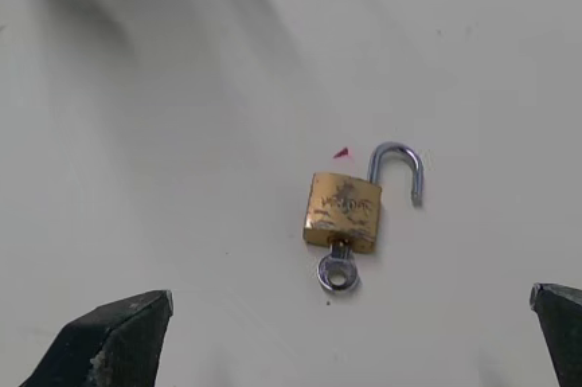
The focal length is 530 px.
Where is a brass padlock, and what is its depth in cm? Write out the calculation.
Position in the image: (343, 208)
Endpoints: (314, 174), (379, 227)
Span in the image = √((379 - 314)² + (227 - 174)²) = 84 px
True span ≈ 2.8 cm
Depth = focal length × true span / span in the image = 530 × 2.8 / 84 = 17.7 cm
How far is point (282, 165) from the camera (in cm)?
19.1
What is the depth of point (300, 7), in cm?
23.6
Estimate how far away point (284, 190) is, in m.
0.186
